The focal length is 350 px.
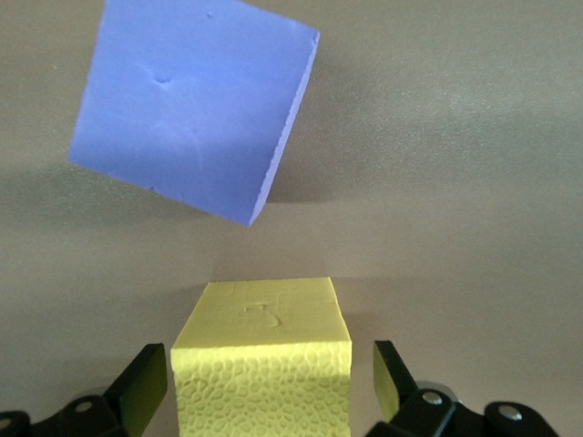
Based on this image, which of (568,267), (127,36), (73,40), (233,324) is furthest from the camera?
(568,267)

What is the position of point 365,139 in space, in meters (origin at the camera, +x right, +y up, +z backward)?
(0.033, 0.037, -0.163)

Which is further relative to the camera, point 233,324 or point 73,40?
point 73,40

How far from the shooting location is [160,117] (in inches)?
3.99

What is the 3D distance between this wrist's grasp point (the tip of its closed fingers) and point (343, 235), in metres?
0.063

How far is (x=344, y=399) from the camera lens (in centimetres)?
11.9

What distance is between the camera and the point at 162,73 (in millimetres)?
99

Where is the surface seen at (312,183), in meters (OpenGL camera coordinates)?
(0.009, 0.017, -0.166)

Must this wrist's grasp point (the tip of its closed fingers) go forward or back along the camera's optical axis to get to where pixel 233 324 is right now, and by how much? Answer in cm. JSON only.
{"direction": "back", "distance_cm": 3.3}

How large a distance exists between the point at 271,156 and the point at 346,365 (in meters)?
0.073

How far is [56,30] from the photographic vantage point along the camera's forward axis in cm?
15.3

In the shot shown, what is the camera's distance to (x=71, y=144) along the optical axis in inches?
4.03

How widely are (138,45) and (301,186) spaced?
0.293ft

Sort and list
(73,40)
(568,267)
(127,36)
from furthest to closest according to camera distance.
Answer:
(568,267)
(73,40)
(127,36)

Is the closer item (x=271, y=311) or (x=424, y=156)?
(x=271, y=311)

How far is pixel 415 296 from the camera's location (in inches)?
6.96

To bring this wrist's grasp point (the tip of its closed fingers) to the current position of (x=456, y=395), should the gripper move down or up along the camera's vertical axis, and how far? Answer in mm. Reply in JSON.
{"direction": "down", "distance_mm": 34}

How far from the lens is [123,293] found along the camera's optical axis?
0.174 metres

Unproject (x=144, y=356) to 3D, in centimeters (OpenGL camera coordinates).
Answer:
(-5.7, -5.2, -13.4)

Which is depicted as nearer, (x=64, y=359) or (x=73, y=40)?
(x=73, y=40)

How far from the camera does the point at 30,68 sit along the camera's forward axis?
15.5cm

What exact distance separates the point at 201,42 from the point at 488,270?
0.163 metres

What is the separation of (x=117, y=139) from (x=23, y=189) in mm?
99

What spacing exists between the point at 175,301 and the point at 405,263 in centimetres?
11.6

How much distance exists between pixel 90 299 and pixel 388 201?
155 mm

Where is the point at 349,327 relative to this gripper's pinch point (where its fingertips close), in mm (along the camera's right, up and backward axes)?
(39, 5, -15)

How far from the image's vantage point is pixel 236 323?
13.1 centimetres
